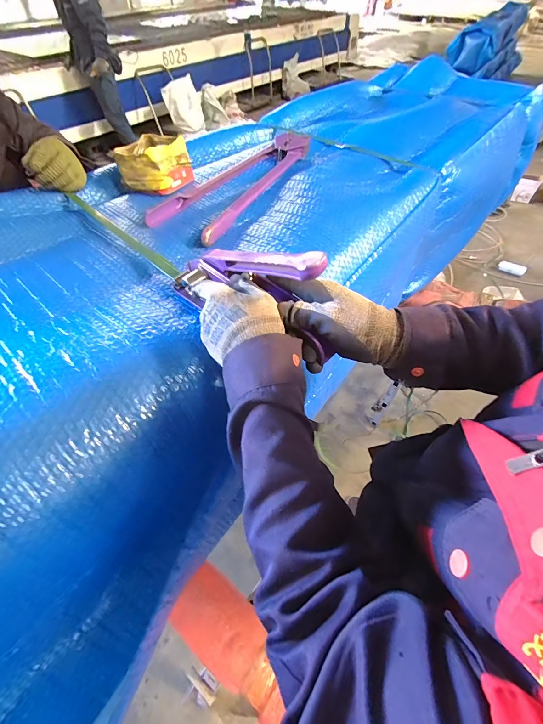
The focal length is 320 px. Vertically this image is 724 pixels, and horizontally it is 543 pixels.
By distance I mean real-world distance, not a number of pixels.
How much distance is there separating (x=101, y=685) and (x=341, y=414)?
1224mm

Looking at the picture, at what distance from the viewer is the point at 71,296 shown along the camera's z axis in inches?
18.49

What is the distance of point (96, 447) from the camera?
320mm

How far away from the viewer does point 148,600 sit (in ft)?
1.507

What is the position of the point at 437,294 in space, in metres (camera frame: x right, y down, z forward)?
(0.556, -0.227, 1.059)

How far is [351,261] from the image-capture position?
540mm

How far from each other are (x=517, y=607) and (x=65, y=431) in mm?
366

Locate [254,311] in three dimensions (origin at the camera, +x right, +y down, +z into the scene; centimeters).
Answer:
(-1.7, -5.0, 31.6)

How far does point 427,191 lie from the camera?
2.239 feet

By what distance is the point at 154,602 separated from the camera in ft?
1.516

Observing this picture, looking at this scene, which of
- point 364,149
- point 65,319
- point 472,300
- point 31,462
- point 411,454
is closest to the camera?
point 31,462

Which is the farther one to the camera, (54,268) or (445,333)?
(54,268)

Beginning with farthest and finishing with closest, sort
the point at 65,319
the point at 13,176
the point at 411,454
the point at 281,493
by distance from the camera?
the point at 13,176 > the point at 411,454 > the point at 65,319 > the point at 281,493

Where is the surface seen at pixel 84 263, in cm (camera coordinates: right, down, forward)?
(-31.0, -16.3, 52.4)

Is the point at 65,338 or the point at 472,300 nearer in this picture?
the point at 65,338

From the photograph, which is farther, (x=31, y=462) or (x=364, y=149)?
(x=364, y=149)

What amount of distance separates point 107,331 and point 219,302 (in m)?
0.171

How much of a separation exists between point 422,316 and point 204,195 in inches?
22.02

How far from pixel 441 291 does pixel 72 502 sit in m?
1.130

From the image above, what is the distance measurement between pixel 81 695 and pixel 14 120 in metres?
1.051

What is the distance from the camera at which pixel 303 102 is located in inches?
41.46

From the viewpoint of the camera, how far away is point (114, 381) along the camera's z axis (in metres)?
0.346

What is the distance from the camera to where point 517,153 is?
1080 mm
